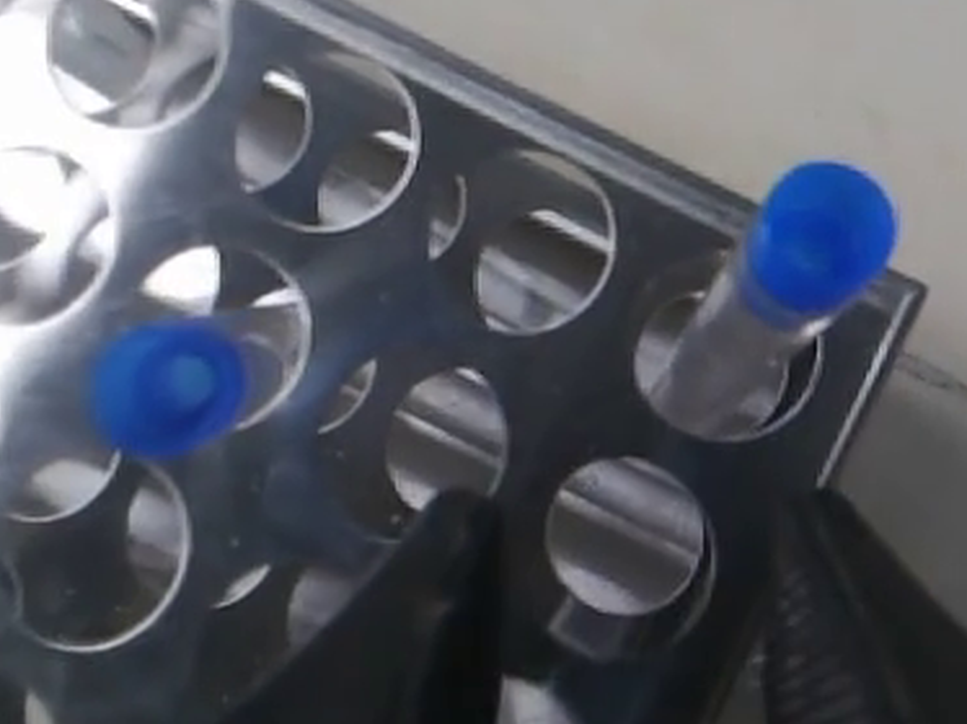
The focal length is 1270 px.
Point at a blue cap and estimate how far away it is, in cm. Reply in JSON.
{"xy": [169, 383], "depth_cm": 10.8}
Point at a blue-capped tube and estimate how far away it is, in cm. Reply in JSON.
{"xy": [818, 241], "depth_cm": 10.7}
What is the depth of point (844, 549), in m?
0.10
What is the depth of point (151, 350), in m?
0.11
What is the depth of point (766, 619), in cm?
11.8
